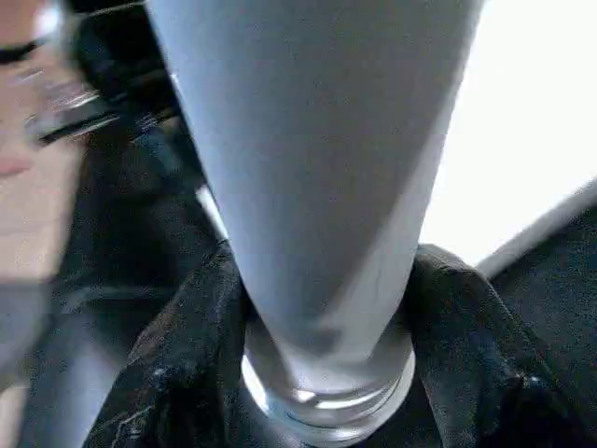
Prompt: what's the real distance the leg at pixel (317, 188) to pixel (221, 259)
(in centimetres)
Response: 4.2 cm

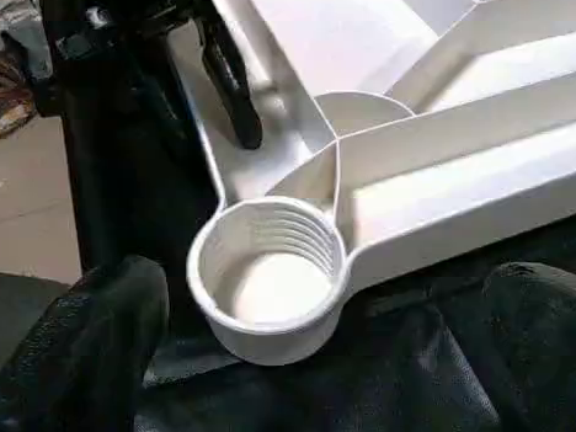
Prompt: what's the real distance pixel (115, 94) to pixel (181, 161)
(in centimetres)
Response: 6.2 cm

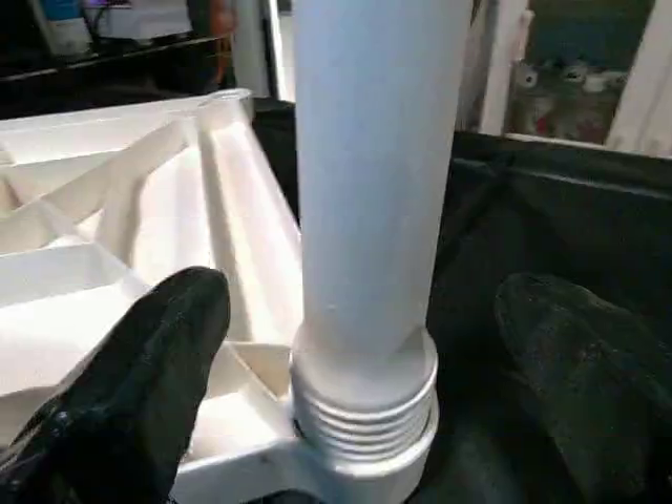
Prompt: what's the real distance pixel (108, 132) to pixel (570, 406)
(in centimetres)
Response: 44.7 cm

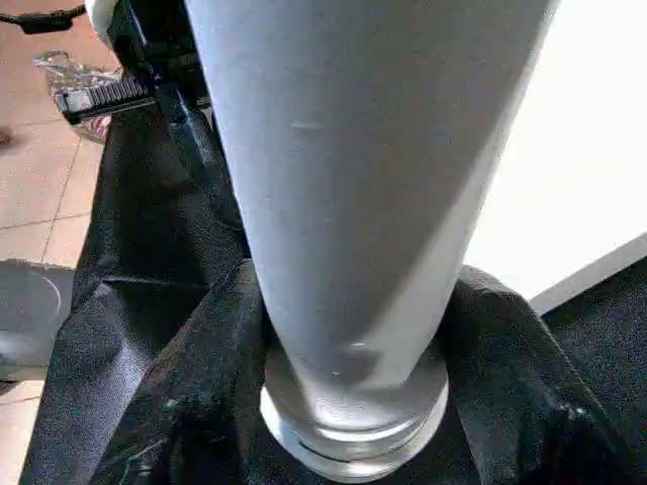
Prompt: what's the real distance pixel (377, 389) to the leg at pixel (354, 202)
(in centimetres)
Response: 5.4 cm

